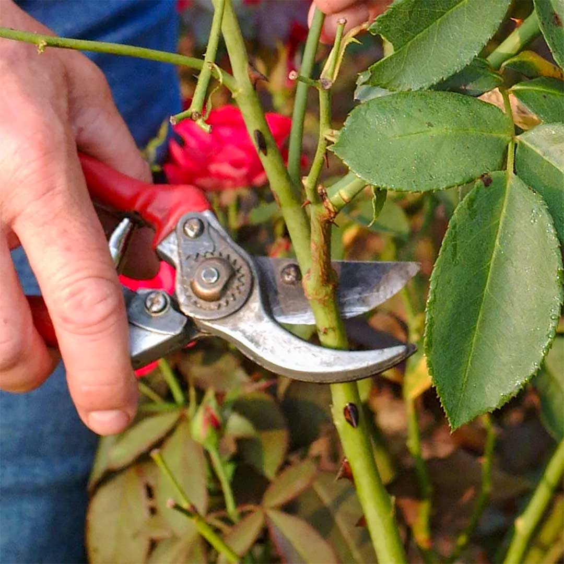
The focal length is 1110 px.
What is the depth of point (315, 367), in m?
0.393
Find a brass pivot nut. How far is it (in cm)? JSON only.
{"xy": [211, 279], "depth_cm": 43.8}
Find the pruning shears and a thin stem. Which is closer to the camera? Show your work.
Pruning shears: at (229, 287), depth: about 43.7 cm
Thin stem: at (321, 308), depth: about 38.7 cm
Comparison: 38.7 < 43.7
Closer: thin stem
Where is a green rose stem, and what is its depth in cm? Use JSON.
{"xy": [303, 97], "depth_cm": 38.3}
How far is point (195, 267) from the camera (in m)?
0.448
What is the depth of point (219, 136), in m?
0.519
